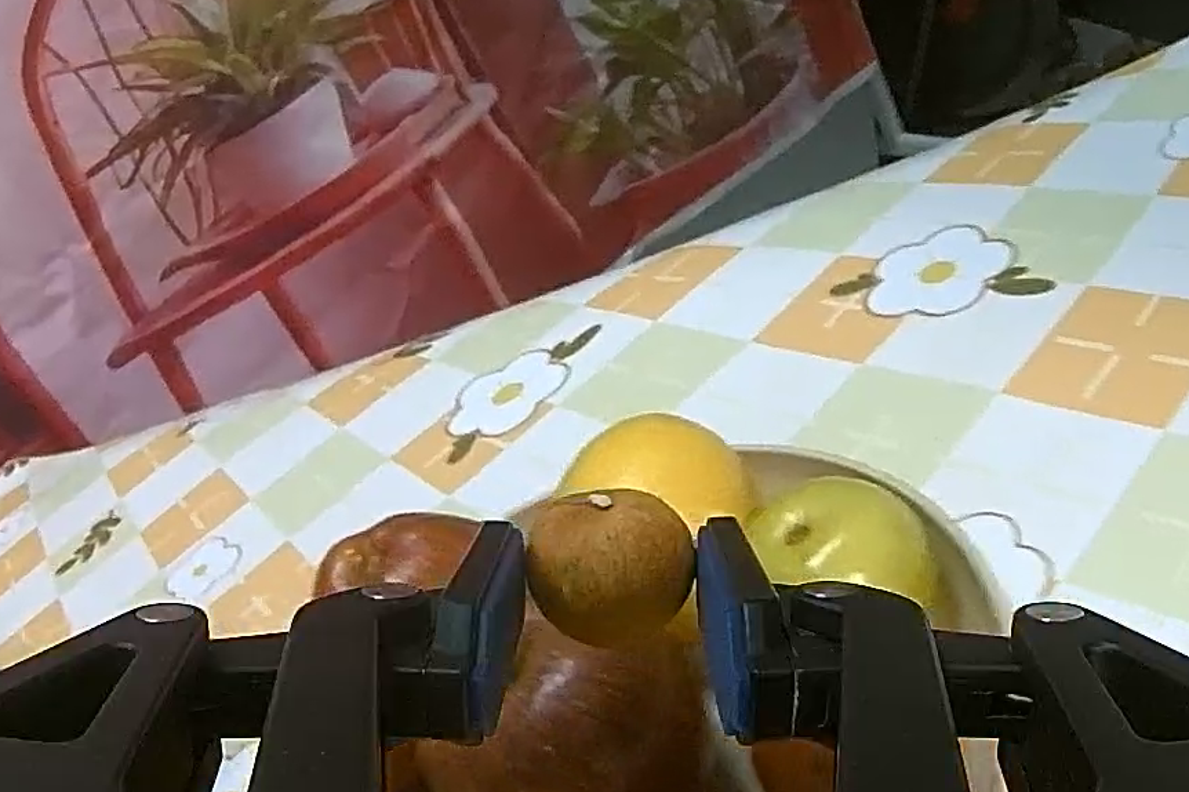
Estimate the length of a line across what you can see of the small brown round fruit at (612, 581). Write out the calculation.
Physical span ≈ 2.1 cm
Edges: (601, 491), (620, 646)
Span in the image = √((620 − 601)² + (646 − 491)²) = 156 px
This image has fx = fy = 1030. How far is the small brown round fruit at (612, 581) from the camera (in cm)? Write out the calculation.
Distance = focal length × physical span ÷ span in the image = 1030 × 2.1 ÷ 156 = 13.9 cm
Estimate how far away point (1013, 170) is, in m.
0.386
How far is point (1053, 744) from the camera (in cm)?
7.3
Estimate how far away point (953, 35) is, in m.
1.263
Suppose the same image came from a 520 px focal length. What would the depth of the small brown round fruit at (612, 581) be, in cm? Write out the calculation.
Distance = focal length × physical span ÷ span in the image = 520 × 2.1 ÷ 156 = 7.0 cm
